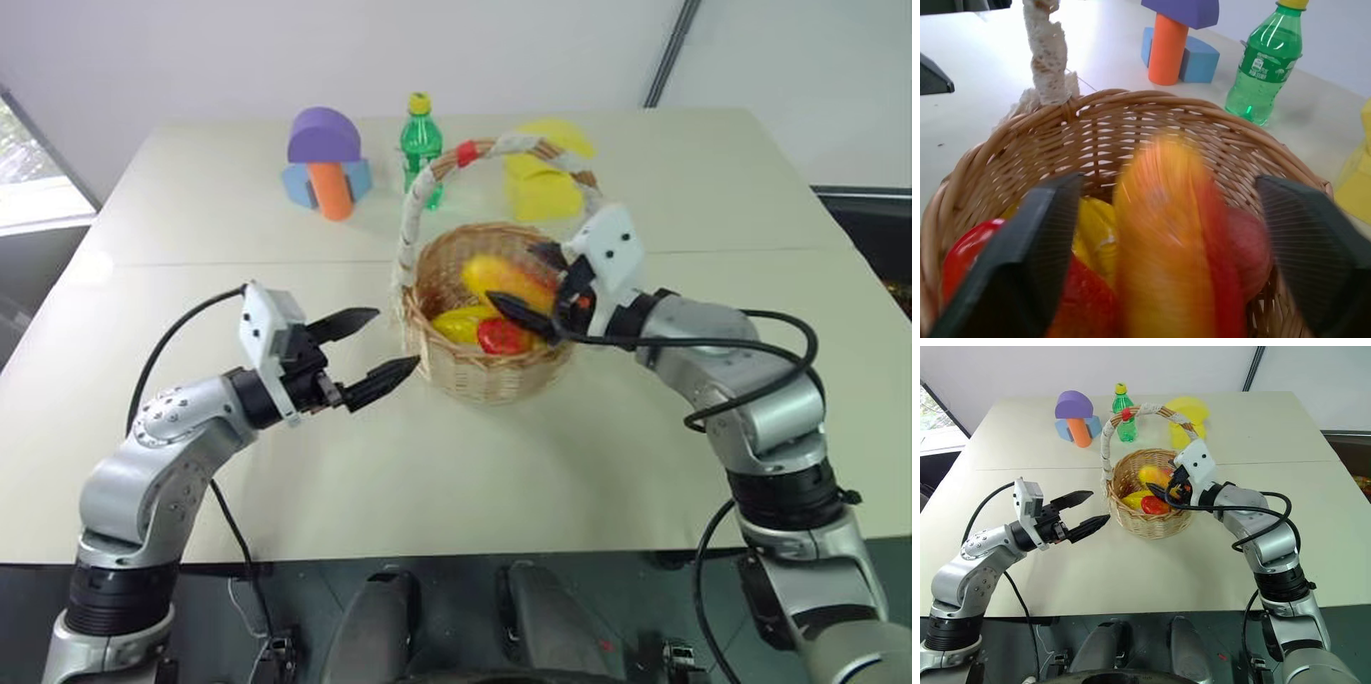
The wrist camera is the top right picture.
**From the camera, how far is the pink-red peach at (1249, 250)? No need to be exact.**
About 15 cm.

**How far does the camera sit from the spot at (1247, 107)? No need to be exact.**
The spot at (1247, 107) sits about 37 cm away.

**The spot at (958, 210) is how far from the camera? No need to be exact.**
12 cm from the camera.

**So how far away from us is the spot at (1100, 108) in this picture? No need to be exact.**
I'd say 19 cm.

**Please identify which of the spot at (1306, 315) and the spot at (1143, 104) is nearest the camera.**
Going with the spot at (1306, 315).

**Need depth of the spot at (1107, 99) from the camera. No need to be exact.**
19 cm.

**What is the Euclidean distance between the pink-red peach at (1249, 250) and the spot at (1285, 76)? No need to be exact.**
Approximately 27 cm.

